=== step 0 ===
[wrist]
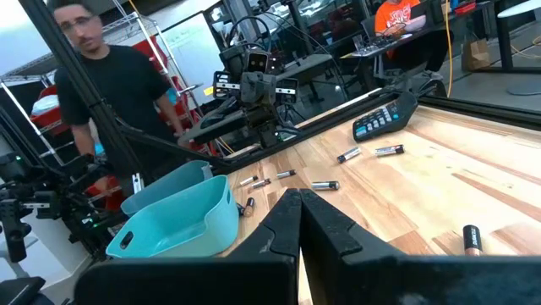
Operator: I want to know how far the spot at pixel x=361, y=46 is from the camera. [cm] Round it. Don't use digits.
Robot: Two hundred sixty-six centimetres.
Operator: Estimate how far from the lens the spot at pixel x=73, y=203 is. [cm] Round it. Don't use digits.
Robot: Seventy-eight centimetres.
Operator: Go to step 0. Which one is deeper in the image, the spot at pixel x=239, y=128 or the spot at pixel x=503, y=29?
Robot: The spot at pixel x=503, y=29.
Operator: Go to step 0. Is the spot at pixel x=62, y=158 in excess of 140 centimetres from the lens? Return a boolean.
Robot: True
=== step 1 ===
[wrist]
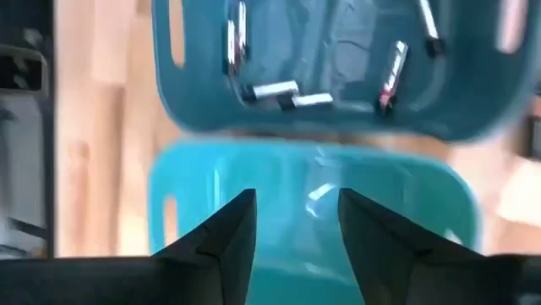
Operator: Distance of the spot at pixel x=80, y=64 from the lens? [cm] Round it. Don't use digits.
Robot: Twenty-nine centimetres.
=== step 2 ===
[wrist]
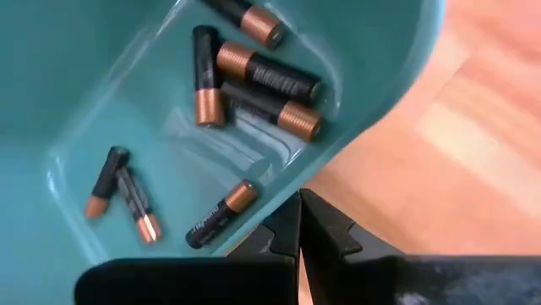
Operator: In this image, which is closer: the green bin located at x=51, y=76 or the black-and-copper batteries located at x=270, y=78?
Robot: The black-and-copper batteries.
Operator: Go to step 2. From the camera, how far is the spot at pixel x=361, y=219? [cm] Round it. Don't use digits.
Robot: Twelve centimetres.
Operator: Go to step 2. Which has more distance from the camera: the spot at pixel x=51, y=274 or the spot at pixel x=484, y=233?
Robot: The spot at pixel x=51, y=274.
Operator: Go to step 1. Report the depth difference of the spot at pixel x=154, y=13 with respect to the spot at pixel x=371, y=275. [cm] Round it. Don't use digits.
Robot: Ten centimetres.
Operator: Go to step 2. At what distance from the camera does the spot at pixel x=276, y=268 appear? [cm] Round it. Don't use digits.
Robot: Three centimetres.
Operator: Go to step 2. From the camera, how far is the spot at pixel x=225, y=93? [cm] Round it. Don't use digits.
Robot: Thirteen centimetres.
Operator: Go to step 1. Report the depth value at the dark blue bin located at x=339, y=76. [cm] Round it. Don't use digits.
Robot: Twenty-three centimetres.
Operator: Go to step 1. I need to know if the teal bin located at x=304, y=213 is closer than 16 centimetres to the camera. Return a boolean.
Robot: False
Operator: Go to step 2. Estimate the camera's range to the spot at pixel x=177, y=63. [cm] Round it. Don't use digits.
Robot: Fifteen centimetres.
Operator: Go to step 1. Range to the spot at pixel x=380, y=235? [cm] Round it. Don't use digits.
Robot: Seven centimetres.
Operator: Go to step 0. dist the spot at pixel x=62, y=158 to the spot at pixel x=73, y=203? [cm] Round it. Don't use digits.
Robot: Two hundred nine centimetres.
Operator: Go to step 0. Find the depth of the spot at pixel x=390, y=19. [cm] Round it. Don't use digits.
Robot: Two hundred forty-nine centimetres.
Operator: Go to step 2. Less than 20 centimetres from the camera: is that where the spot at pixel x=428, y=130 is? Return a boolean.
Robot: True
